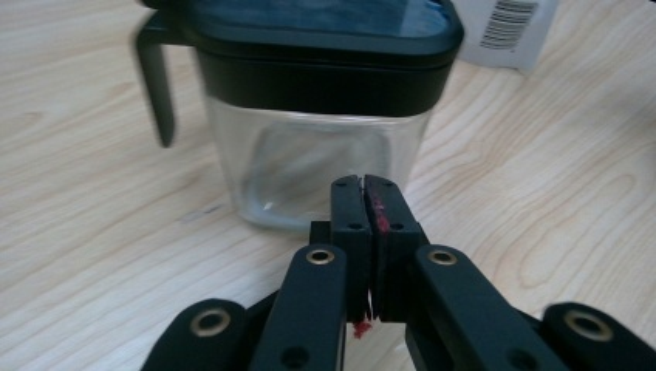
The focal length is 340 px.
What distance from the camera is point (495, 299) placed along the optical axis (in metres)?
0.061

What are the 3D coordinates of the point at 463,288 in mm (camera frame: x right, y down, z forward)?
(26, 20, 65)

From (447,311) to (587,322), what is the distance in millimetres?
25

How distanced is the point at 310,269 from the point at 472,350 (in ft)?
0.108

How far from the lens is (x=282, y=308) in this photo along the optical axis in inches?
2.32

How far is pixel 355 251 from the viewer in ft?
0.268

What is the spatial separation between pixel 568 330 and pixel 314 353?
0.142 feet

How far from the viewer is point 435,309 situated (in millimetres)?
64

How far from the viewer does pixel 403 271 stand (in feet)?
0.270

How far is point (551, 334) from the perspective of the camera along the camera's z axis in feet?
0.189

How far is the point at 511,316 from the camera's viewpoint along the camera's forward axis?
5.7 centimetres

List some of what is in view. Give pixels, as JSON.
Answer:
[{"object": "black lid", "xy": [325, 34]}, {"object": "black side latch", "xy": [157, 85]}, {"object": "clear glass jar", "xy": [310, 164]}]

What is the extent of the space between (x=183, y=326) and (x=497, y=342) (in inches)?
2.01

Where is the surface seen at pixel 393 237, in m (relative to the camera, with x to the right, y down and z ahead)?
(0.016, 0.012, 0.081)

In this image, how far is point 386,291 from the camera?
0.274 ft
